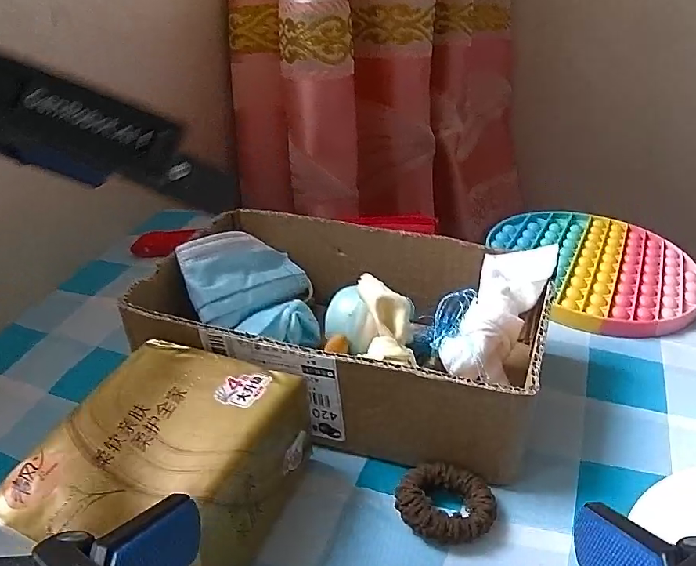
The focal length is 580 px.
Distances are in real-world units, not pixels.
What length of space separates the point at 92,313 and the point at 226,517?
0.949 ft

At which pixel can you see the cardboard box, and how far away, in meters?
[426, 408], 0.263 meters

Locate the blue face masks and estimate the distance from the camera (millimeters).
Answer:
(242,282), 360 millimeters

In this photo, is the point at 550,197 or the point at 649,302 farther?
the point at 550,197

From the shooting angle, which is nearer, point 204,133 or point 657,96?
point 204,133

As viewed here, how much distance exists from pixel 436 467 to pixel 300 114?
0.427m

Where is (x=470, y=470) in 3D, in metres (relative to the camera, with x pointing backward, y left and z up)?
(-0.273, -0.060, -0.092)

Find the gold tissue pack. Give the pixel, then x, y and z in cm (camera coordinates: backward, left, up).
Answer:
(160,435), at (-23.0, 8.0, -6.2)

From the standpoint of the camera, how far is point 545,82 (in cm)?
102.9

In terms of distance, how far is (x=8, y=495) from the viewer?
20.0cm

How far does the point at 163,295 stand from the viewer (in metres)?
0.346

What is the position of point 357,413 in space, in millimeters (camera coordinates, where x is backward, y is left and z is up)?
(-281, -4, -64)

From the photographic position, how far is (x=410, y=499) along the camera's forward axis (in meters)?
0.254

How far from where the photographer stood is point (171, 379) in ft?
0.871

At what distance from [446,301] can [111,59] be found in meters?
0.400

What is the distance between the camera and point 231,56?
66.4 cm

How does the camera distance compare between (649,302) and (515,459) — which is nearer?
(515,459)

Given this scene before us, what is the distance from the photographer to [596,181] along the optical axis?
3.525 ft

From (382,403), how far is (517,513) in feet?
0.284

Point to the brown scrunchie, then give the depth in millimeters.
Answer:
[447,502], 267 millimeters

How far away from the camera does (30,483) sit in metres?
0.207
